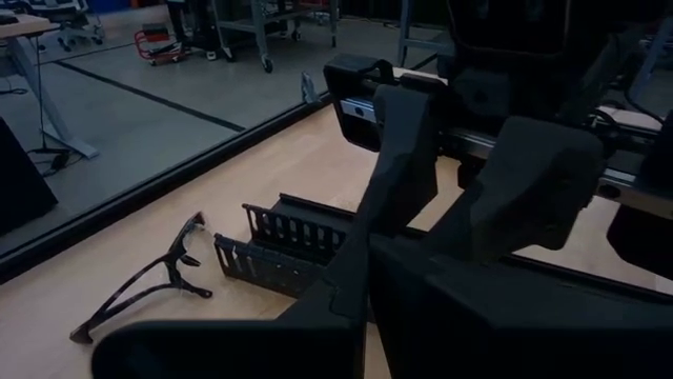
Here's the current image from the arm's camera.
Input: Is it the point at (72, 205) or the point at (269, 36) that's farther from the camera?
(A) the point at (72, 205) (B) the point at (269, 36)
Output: B
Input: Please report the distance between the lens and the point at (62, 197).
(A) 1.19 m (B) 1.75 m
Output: B
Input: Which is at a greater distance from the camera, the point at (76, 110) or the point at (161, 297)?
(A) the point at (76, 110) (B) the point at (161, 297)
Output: A
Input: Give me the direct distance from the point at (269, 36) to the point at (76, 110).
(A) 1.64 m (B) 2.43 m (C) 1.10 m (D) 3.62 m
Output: B
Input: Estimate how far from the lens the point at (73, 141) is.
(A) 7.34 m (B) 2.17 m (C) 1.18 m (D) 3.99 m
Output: B
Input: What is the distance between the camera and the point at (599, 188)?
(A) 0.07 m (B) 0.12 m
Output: B
